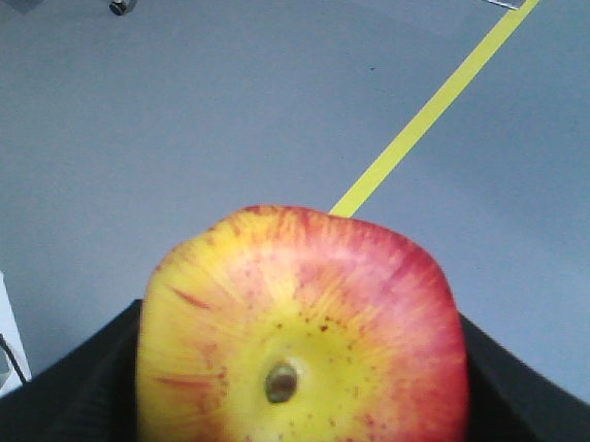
**Depth reading at the spot at pixel (414,154)? (Unit: m)**
I'd estimate 1.36 m.

**Estimate the distance between the camera and the spot at pixel (56,60). (Unit: m)**
Maybe 1.89 m.

**how far is the spot at pixel (152,103) from the spot at pixel (506,213) in real life
(Unit: m)**
Straight line: 1.13 m.

